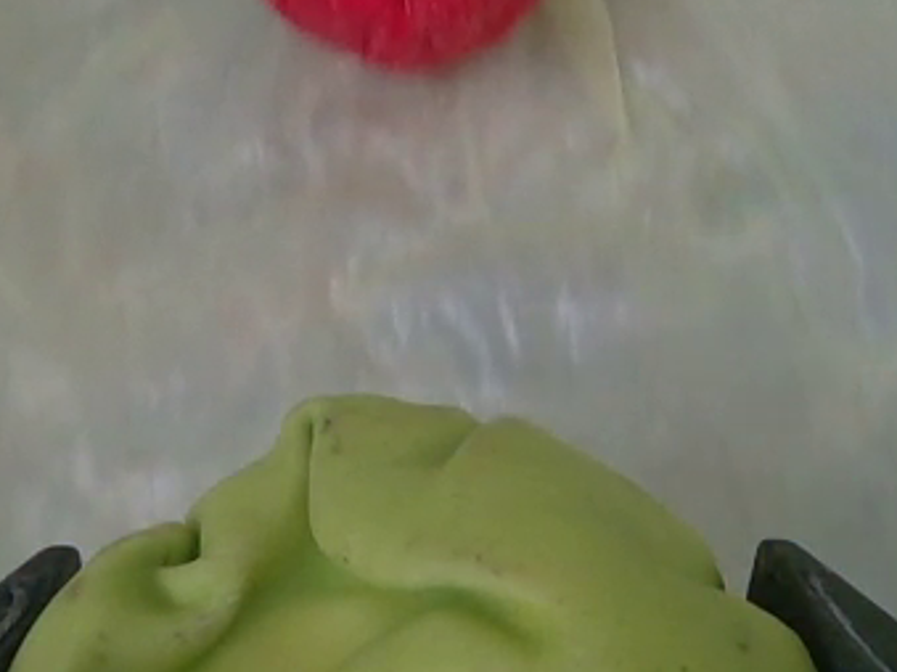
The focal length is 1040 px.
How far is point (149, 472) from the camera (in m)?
0.182
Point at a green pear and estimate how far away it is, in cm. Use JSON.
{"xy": [427, 644], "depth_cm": 7.6}
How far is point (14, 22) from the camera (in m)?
0.223
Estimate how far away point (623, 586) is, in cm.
7.7
